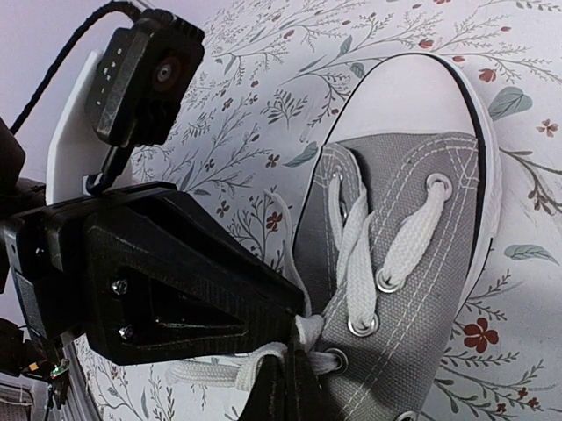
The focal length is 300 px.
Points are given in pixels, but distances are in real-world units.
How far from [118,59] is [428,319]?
0.130 m

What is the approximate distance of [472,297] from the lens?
0.102 meters

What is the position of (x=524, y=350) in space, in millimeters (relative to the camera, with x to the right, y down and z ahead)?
(93, 54, 79)

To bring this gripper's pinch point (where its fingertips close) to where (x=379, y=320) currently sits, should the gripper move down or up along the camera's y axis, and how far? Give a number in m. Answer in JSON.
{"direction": "up", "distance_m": 0.020}

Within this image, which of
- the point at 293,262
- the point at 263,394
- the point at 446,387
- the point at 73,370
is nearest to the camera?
the point at 263,394

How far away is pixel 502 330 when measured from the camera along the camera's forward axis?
0.291 feet

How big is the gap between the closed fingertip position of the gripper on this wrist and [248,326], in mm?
18

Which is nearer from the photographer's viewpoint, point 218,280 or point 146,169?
point 218,280

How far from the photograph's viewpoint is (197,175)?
28.0 centimetres

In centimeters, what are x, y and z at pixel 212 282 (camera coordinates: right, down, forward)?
(-2.2, 2.4, 9.2)

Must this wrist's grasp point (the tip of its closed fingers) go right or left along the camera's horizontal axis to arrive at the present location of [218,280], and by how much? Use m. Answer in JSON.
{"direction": "left", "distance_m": 0.022}

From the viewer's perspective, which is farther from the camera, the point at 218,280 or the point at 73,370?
the point at 73,370

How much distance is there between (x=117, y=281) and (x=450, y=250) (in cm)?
10.9

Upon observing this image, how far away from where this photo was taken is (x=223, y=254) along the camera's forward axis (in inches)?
4.52

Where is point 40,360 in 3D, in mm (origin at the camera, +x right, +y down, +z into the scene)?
(-398, 251, 337)

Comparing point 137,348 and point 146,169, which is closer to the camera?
point 137,348

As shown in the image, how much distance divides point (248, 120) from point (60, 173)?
18.6cm

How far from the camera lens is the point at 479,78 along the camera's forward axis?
0.441ft

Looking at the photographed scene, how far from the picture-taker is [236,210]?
22.0 cm

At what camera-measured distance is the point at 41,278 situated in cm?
8.0

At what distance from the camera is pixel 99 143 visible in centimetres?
10.9

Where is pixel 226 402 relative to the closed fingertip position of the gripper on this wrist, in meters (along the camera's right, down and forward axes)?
(-0.035, 0.065, 0.061)

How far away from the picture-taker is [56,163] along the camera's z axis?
0.318 ft

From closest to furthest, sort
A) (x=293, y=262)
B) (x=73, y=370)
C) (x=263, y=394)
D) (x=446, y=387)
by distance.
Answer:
(x=263, y=394) < (x=446, y=387) < (x=293, y=262) < (x=73, y=370)

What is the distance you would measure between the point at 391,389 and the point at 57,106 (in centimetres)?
74.8

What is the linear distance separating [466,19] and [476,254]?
0.172 m

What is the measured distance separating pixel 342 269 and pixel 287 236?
79 millimetres
